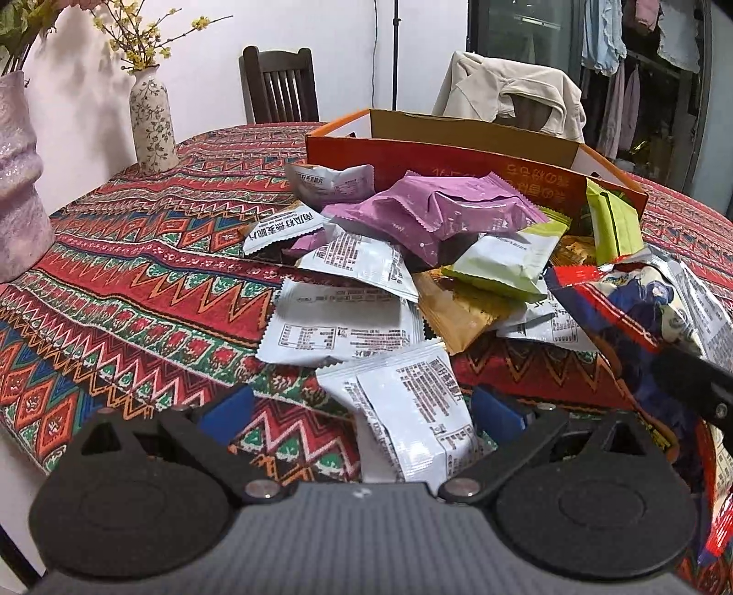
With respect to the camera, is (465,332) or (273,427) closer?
(273,427)

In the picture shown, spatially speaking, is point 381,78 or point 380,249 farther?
point 381,78

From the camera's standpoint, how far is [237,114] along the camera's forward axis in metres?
0.799

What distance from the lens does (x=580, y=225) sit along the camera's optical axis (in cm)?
26.1

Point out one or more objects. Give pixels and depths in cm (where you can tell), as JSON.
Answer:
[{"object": "open orange cardboard box", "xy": [458, 158], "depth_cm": 25.9}, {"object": "pink vase", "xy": [19, 183]}, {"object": "floral vase", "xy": [154, 124], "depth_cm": 42.0}, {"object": "white packet", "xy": [412, 408], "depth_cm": 12.7}, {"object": "purple packet", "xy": [440, 211], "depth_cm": 18.6}]

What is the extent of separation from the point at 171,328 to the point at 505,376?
0.642 feet

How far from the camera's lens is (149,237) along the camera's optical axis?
282 mm

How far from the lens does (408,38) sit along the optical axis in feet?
4.603

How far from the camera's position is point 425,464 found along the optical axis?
4.46 inches

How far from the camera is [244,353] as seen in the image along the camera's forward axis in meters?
0.176

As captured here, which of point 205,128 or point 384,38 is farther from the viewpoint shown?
point 384,38

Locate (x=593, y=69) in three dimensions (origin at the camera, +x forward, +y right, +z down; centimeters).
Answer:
(164.2, 170.4, -174.3)

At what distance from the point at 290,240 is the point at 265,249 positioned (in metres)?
0.036

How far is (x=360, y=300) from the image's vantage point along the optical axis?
0.615 ft

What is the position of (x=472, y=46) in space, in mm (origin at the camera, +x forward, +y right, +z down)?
(1459, 616, -1456)

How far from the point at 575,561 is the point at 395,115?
519mm

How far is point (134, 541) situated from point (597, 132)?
11.951 ft

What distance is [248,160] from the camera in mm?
470
